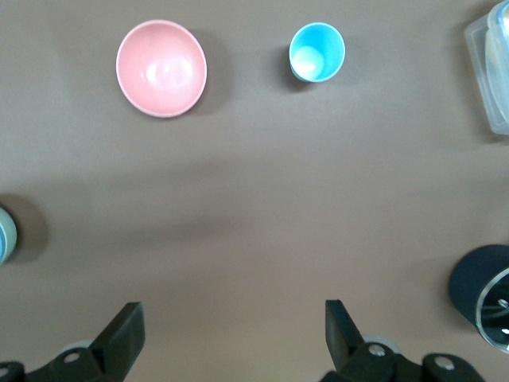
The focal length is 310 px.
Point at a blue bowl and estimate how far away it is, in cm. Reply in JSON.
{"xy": [316, 47], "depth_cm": 49.1}
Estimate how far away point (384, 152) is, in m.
0.53
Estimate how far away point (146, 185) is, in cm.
54.9
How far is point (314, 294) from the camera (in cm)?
59.1
